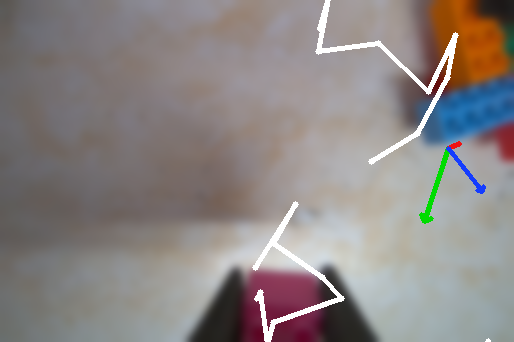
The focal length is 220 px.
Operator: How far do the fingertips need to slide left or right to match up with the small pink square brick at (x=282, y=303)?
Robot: Right: 0.1 centimetres
